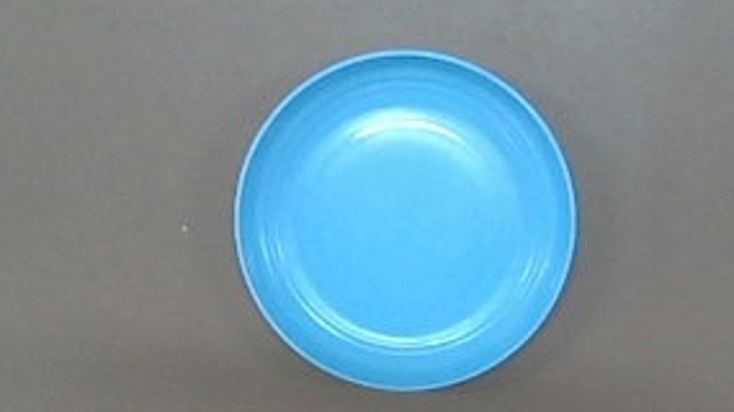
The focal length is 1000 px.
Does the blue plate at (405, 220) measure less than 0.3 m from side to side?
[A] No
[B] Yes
[B] Yes
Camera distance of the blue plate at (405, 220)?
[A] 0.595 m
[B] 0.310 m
[A] 0.595 m
